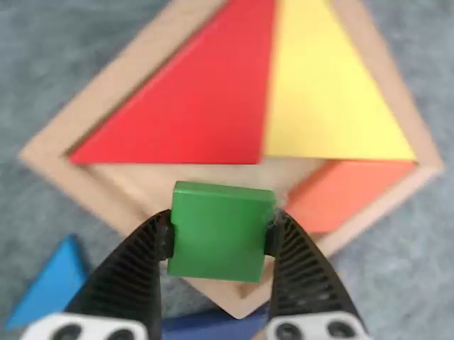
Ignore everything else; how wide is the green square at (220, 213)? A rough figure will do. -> about 3 centimeters
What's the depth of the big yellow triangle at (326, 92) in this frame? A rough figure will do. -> about 13 centimeters
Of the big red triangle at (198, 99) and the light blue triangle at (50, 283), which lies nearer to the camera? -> the big red triangle
